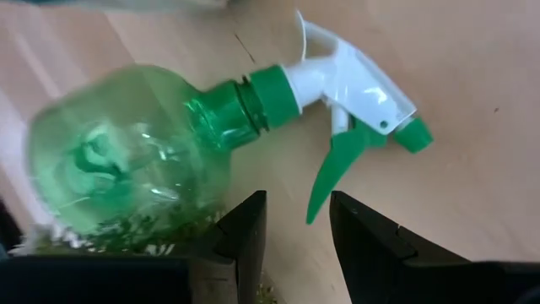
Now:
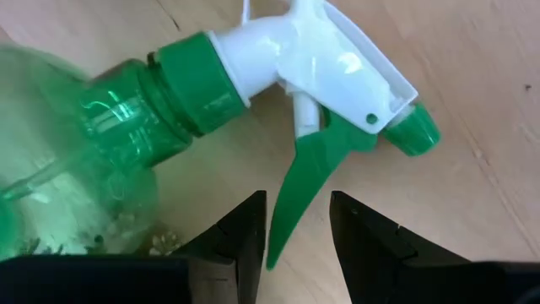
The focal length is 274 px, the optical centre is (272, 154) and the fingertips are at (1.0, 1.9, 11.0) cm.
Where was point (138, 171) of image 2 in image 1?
[224, 151]
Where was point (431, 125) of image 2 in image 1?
[426, 130]
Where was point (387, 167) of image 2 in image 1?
[394, 162]
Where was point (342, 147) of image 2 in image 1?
[364, 142]
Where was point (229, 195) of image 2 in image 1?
[275, 180]
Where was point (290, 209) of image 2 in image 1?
[323, 187]
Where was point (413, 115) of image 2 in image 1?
[413, 123]
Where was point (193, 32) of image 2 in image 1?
[270, 64]
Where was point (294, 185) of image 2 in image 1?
[328, 169]
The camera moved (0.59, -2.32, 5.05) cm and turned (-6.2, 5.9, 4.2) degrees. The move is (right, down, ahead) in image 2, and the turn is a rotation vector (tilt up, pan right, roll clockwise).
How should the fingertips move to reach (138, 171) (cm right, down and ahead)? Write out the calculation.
Same point in image 1: (224, 151)
Lens distortion: small
With the camera's turn undone = (224, 151) rotated by (6.2, -5.9, -4.2) degrees = (193, 125)
Parallax in x = 193 − 138 = 55 px
Pixels from centre = 193 − 272 = -79 px
Depth = (focal length × move right − pixels from centre × move ahead) ÷ parallax = (274 × 0.59 − (-79) × 5.05) ÷ 55 = (161.66 − (-398.95)) ÷ 55 = 560.61 ÷ 55 = 10.2 cm
Right of the camera = (x − centre x) × depth ÷ focal length = (138 − 272) × 10.2 ÷ 274 = -5.0 cm
Down from the camera = (y − centre y) × depth ÷ focal length = (171 − 154) × 10.2 ÷ 274 = 0.6 cm
Offset = (right, down, depth) − fingertips = (-5.0, 0.6, 10.2) − (1.0, 1.9, 11.0) = (-6.0, -1.3, -0.8) cm
Between the fingers? no
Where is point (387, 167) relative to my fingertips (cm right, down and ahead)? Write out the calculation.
Same point in image 1: (394, 162)
Lens distortion: small
With the camera's turn undone = (394, 162) rotated by (6.2, -5.9, -4.2) degrees = (361, 125)
Parallax in y = 125 − 167 = -42 px
Pixels from centre = 125 − 154 = -29 px
Depth = (focal length × move down − pixels from centre × move ahead) ÷ parallax = (274 × (-2.32) − (-29) × 5.05) ÷ (-42) = (-635.68 − (-146.45)) ÷ (-42) = -489.23 ÷ (-42) = 11.6 cm
Right of the camera = (x − centre x) × depth ÷ focal length = (387 − 272) × 11.6 ÷ 274 = 4.9 cm
Down from the camera = (y − centre y) × depth ÷ focal length = (167 − 154) × 11.6 ÷ 274 = 0.6 cm
Offset = (right, down, depth) − fingertips = (4.9, 0.6, 11.6) − (1.0, 1.9, 11.0) = (3.9, -1.3, 0.6) cm
Between the fingers? maybe
